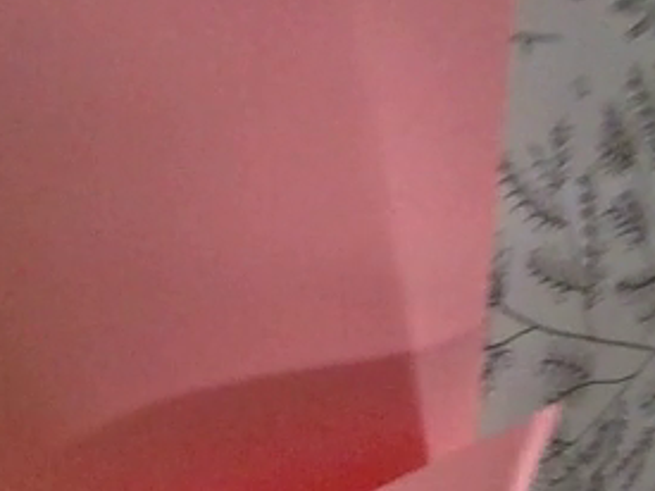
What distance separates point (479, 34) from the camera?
138 mm, roughly.
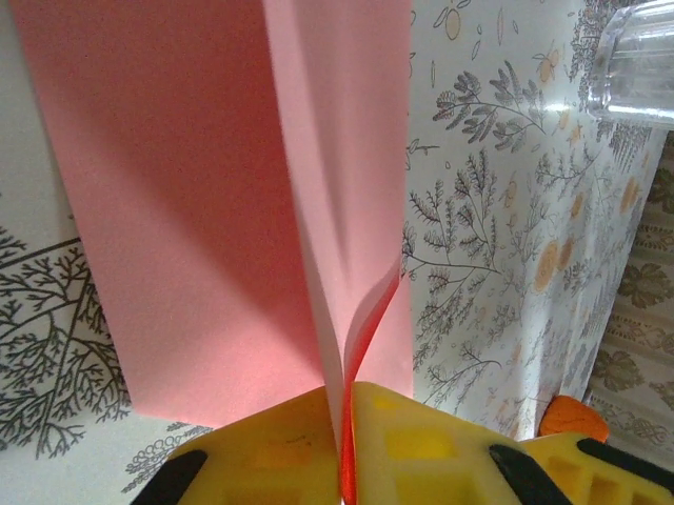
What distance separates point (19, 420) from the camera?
77 mm, roughly.
